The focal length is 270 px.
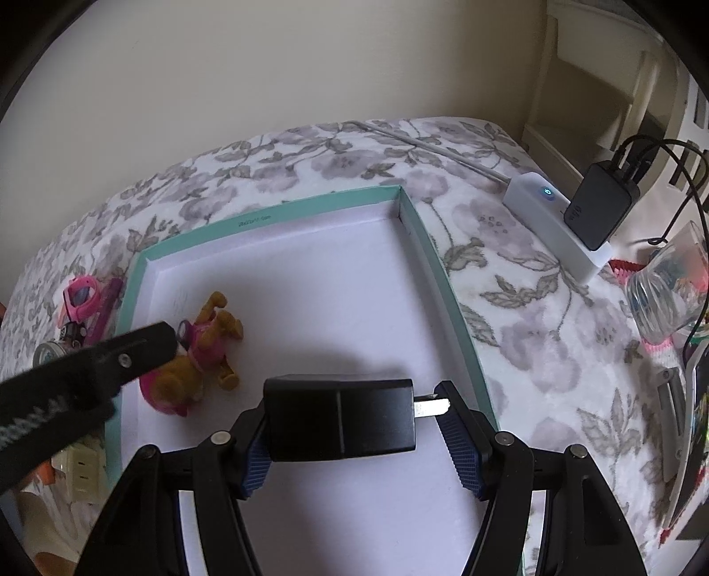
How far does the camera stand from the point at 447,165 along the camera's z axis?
0.25m

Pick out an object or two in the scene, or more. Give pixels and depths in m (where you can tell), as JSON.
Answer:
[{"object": "black plug adapter", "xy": [341, 417], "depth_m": 0.084}, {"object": "cream plug", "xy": [82, 474]}, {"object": "white power strip", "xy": [559, 226], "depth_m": 0.176}, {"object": "black charger", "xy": [603, 208]}, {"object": "clear jar", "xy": [669, 288]}]

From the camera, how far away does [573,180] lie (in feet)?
0.86

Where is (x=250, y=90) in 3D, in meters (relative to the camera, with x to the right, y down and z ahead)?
(-0.153, -0.312, 0.266)

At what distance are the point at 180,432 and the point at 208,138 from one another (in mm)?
399

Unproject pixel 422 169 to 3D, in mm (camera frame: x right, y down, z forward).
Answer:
(65, -147, 248)

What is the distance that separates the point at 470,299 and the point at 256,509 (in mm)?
188

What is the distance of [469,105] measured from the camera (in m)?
0.32

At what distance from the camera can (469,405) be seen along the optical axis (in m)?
0.13

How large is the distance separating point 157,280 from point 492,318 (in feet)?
0.90

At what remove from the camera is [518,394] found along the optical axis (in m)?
0.14

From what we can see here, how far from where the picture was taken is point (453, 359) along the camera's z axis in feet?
0.49

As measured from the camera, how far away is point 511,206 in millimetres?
216

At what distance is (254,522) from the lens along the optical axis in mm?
111

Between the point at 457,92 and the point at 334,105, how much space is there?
192 millimetres

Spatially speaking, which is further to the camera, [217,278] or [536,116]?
[536,116]

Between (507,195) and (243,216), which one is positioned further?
(507,195)
